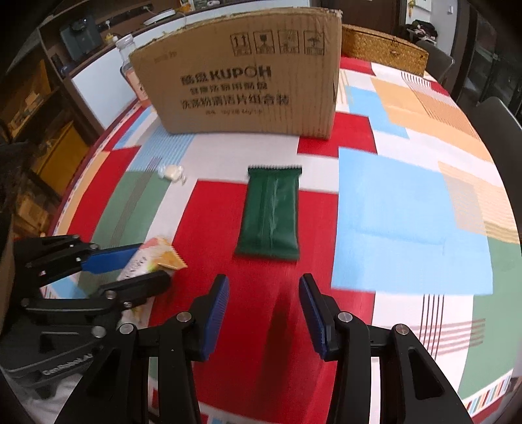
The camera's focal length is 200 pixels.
Does the dark green snack packet measure over 11 cm across? No
To bring the dark green snack packet over to the box @ (x=261, y=71), does the robot need to move it down or up in the image? Up
